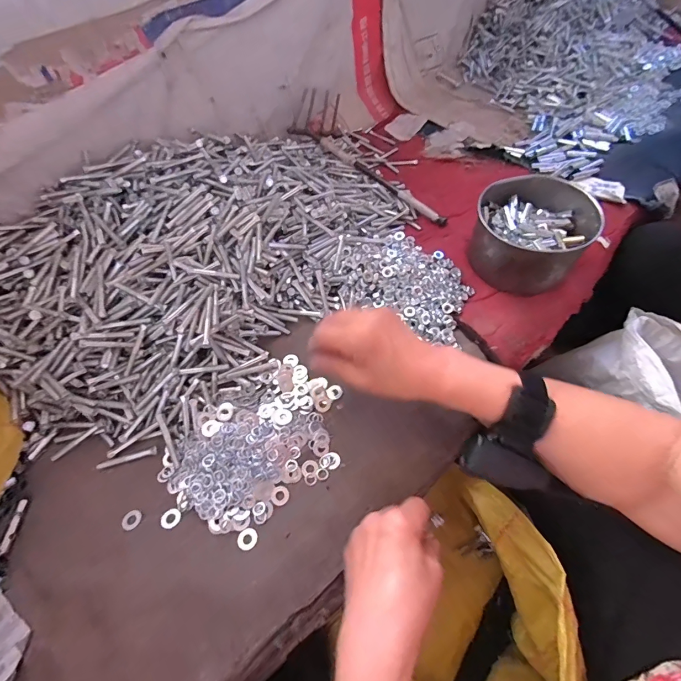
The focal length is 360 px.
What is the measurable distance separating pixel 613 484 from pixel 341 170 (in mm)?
548

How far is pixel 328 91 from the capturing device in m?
0.633

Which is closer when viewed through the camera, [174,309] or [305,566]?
[305,566]

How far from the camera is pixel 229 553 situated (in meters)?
0.324

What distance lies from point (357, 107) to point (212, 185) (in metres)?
0.407

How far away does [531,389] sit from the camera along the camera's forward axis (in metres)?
0.309

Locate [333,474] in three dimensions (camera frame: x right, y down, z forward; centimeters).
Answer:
(-0.6, 13.2, 36.3)

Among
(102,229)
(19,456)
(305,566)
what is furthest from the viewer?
(102,229)

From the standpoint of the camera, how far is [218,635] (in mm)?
291

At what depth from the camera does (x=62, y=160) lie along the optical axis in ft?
1.457

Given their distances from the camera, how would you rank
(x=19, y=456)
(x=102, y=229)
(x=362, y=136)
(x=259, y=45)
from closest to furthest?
(x=19, y=456), (x=102, y=229), (x=259, y=45), (x=362, y=136)

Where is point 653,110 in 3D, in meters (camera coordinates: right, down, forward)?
(0.589, -0.433, 0.670)

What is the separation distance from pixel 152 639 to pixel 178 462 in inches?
5.38

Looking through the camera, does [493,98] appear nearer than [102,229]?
No

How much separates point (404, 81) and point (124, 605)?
2.990ft

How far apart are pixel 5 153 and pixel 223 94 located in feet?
0.928

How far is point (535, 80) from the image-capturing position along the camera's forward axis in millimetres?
728

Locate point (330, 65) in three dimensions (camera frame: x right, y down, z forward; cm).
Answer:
(-1.7, -47.6, 62.2)

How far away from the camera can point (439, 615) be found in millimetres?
399

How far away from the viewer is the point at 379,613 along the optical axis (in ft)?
0.807

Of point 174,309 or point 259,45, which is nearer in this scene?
point 174,309

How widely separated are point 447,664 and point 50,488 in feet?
1.425

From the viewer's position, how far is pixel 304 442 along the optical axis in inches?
14.86
